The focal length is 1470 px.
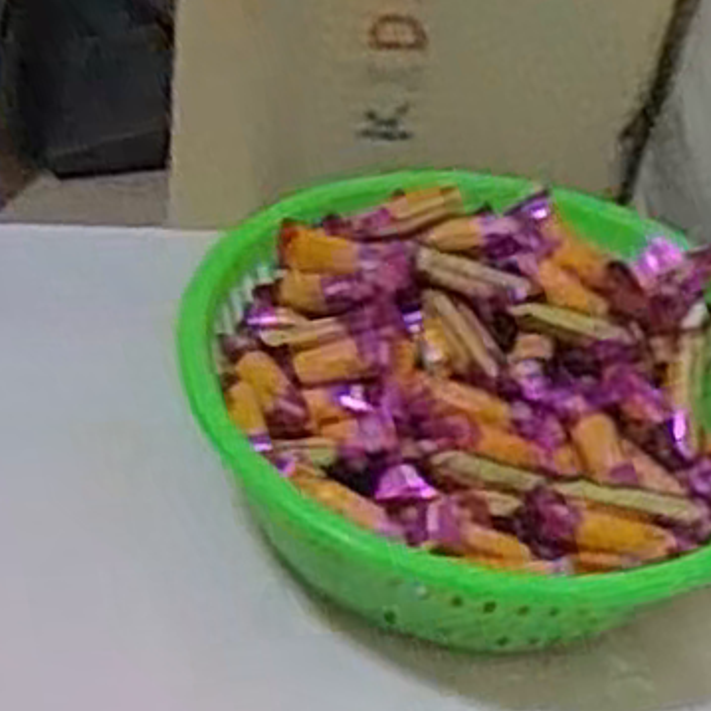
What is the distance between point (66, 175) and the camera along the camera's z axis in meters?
1.904

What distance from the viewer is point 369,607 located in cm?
76.3

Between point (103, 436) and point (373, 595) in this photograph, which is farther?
point (103, 436)

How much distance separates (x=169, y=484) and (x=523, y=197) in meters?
0.284

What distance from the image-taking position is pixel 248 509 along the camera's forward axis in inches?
31.40

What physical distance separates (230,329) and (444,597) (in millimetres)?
218

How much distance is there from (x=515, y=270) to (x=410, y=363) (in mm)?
96

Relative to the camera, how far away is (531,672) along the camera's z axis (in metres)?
0.772

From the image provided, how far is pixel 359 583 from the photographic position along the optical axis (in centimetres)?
75.9

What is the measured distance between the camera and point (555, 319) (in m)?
0.858

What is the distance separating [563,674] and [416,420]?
0.156 meters

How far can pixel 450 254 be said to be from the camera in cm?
86.7

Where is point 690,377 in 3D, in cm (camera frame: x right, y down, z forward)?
(19.4, 1.4, 87.4)

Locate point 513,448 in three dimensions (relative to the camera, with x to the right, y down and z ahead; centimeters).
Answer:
(8.7, 5.2, 81.6)

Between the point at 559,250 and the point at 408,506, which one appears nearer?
the point at 408,506

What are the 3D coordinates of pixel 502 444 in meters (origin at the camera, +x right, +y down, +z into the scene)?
(0.080, 0.049, 0.814)

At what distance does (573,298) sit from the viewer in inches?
33.67

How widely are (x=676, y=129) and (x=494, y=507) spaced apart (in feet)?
2.460

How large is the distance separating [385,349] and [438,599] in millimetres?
156

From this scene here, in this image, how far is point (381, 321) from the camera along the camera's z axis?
0.820m
